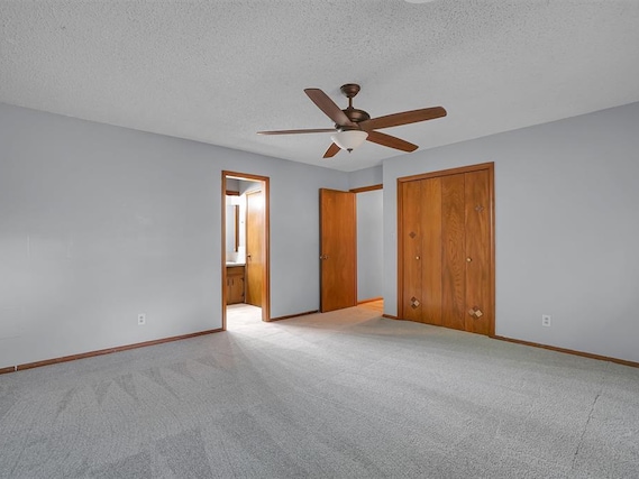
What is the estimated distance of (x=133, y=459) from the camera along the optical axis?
1.83m

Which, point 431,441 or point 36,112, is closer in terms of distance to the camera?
point 431,441

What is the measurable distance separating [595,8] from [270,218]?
400 centimetres

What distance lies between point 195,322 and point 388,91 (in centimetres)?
340

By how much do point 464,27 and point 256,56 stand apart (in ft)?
4.33

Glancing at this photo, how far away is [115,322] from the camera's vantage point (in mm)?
3632

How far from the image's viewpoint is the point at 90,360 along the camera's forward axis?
3.33 m

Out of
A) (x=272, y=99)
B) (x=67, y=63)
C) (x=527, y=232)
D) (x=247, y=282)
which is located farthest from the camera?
(x=247, y=282)

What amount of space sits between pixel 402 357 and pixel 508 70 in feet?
8.74

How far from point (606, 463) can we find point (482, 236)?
9.00 ft

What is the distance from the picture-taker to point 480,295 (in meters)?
4.24

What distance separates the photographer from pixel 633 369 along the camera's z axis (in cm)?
307

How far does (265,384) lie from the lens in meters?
2.77

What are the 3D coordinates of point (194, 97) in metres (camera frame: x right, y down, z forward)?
(-1.08, -1.24, 2.95)

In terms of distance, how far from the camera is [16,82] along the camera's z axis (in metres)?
2.68

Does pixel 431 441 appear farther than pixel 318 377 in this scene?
No

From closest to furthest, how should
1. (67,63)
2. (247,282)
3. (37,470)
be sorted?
(37,470) → (67,63) → (247,282)

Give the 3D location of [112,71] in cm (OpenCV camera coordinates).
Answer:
(-153, -124, 251)

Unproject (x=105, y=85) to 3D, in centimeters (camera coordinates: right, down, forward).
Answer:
(-173, -124, 274)

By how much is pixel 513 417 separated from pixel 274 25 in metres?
2.90

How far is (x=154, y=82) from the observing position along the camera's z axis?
8.80ft

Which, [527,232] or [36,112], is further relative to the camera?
[527,232]

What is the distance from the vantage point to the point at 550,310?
12.0ft
